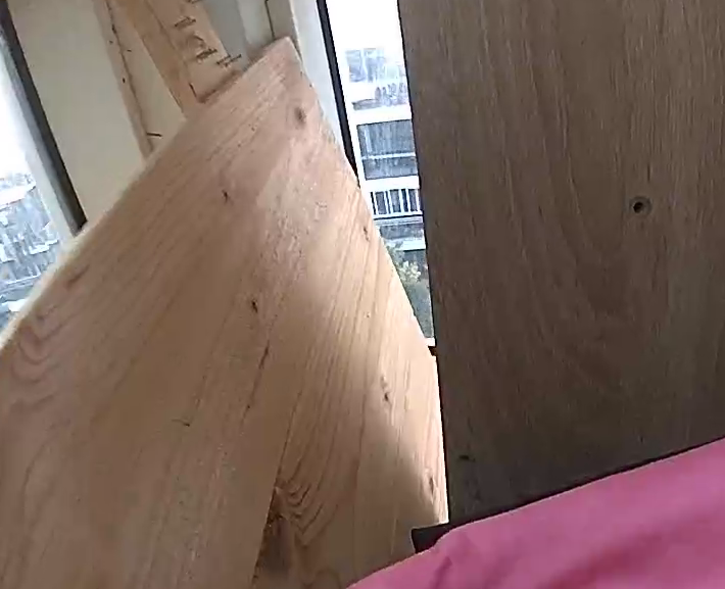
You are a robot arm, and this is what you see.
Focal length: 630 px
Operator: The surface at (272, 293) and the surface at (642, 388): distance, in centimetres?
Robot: Approximately 17 cm
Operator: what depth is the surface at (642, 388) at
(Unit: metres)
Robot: Approximately 0.27 m
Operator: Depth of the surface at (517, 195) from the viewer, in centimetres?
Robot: Approximately 25 cm
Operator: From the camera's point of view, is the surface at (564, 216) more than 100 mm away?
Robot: Yes
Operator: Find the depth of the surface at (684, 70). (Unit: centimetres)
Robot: Approximately 22 cm
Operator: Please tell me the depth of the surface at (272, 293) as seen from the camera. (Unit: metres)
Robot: Approximately 0.21 m
